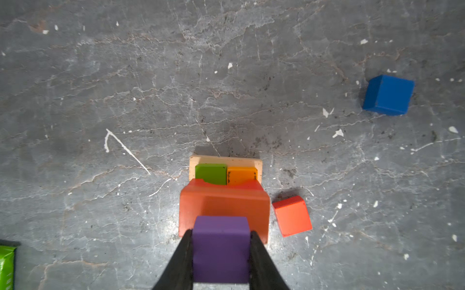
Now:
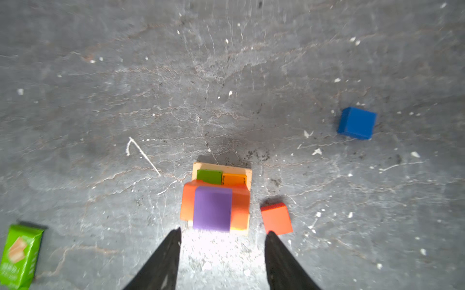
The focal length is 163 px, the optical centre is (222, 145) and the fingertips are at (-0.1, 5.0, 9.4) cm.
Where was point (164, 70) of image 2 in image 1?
[141, 39]
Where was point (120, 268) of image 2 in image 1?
[114, 281]
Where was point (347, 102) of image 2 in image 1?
[375, 70]
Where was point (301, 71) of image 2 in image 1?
[318, 32]
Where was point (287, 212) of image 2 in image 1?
[305, 207]
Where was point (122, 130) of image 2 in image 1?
[96, 121]
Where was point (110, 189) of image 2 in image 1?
[91, 194]
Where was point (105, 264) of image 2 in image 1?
[96, 279]
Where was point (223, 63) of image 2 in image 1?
[219, 25]
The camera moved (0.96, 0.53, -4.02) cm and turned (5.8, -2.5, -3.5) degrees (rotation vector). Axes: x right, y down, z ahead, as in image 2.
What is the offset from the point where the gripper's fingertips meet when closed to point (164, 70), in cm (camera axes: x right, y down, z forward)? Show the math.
In image 1: (141, 39)
Lens distortion: small
With the camera's turn undone = (141, 39) rotated by (-5.8, 2.5, 3.5) degrees = (160, 59)
Disparity in y = 59 - 70 = -11 px
Pixels from centre = 59 - 145 = -86 px
Depth = (focal length * move down - pixels from centre * move ahead) / disparity = (163 * 0.53 - (-86) * (-4.02)) / (-11) = (86.39 - 345.72) / (-11) = -259.33 / (-11) = 23.6 cm
Right of the camera ≈ -8.4 cm
Down from the camera ≈ -10.3 cm
From the fingertips = (right, down, depth) - fingertips = (-8.4, -10.3, 23.6) - (-0.1, 5.0, 9.4) = (-8.3, -15.3, 14.2) cm
Between the fingers? no
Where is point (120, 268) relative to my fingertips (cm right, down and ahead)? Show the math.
In image 1: (114, 281)
Lens distortion: small
With the camera's turn undone = (114, 281) rotated by (-5.8, 2.5, 3.5) degrees = (106, 299)
Disparity in y = 299 - 268 = 31 px
Pixels from centre = 299 - 145 = 154 px
Depth = (focal length * move down - pixels from centre * move ahead) / disparity = (163 * 0.53 - 154 * (-4.02)) / 31 = (86.39 - (-619.08)) / 31 = 705.47 / 31 = 22.8 cm
Right of the camera ≈ -14.2 cm
Down from the camera ≈ 16.2 cm
From the fingertips = (right, down, depth) - fingertips = (-14.2, 16.2, 22.8) - (-0.1, 5.0, 9.4) = (-14.1, 11.2, 13.4) cm
Between the fingers? no
